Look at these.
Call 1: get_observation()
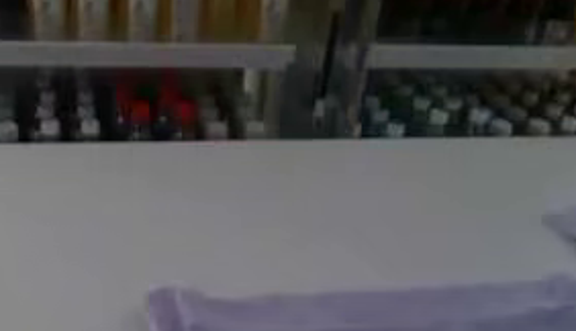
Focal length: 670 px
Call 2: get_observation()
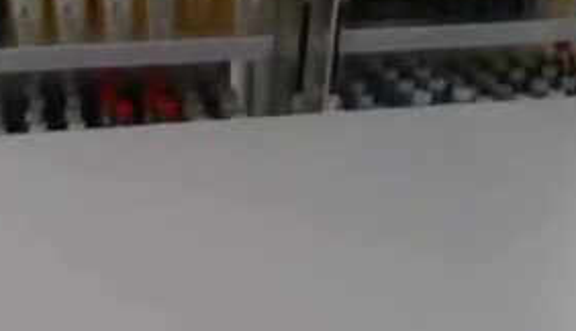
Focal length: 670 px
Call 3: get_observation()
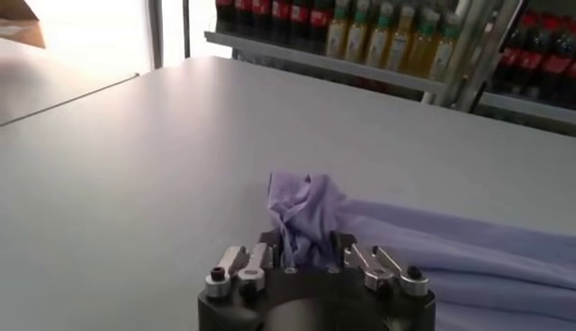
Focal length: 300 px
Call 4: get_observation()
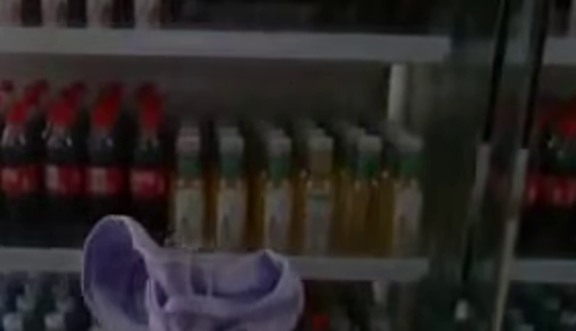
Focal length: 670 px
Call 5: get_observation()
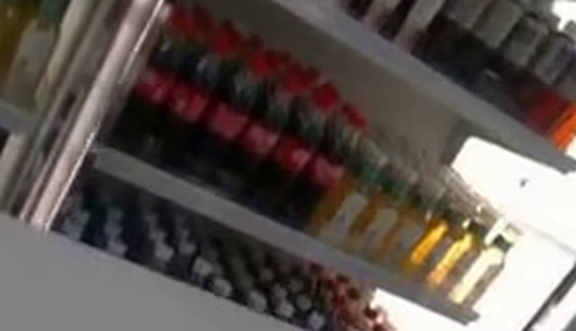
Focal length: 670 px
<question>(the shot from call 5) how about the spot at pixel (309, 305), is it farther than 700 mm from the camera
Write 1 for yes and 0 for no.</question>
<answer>1</answer>
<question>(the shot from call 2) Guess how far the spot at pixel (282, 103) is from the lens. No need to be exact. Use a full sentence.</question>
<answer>The spot at pixel (282, 103) appears at a camera distance of 1178 mm.</answer>
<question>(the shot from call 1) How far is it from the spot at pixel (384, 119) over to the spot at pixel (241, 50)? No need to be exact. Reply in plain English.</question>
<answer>Straight-line distance, the spot at pixel (384, 119) to the spot at pixel (241, 50): 357 mm.</answer>
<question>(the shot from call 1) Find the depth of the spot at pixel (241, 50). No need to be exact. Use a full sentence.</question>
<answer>Measured from the camera, the spot at pixel (241, 50) is 1102 mm away.</answer>
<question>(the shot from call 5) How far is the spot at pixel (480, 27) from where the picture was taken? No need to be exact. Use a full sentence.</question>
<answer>The z-distance from the camera to the spot at pixel (480, 27) is 1264 mm.</answer>
